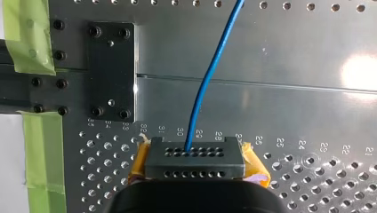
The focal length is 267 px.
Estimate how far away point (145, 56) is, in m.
0.267
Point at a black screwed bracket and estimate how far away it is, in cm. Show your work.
Position in the image: (110, 72)
Edges: (111, 22), (111, 119)
Size in pixels = 119 - 22 = 97 px
Real size: about 9.7 cm
Depth = focal length * real size / size in pixels = 267 * 9.7 / 97 = 26.7 cm
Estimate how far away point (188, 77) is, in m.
0.264
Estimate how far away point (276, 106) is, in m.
0.256
